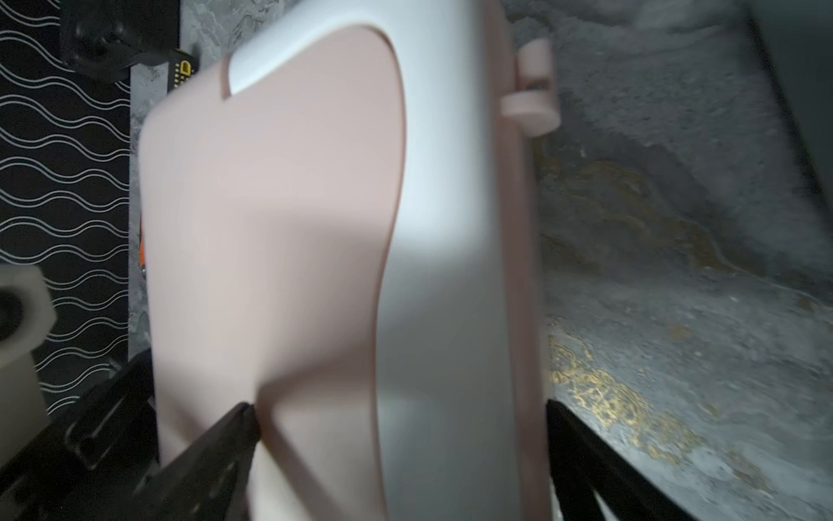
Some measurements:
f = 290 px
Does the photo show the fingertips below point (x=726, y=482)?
no
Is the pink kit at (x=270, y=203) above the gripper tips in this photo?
yes
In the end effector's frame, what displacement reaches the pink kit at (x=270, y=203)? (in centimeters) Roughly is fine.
left by 4 centimeters, then up by 6 centimeters, then forward by 2 centimeters
